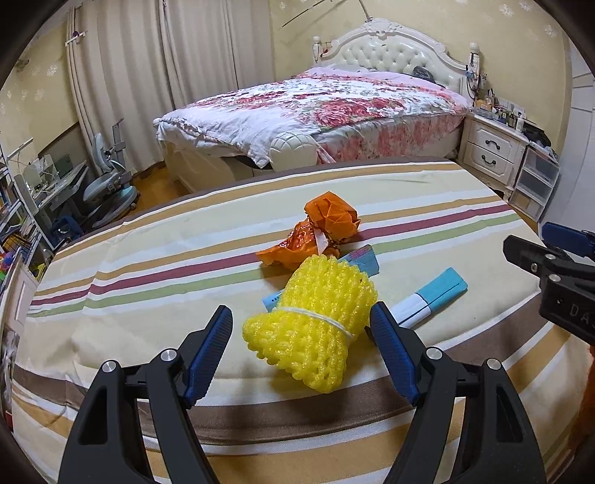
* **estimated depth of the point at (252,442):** 9.2 centimeters
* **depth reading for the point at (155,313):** 15.8 centimeters
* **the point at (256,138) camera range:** 43.7 centimeters
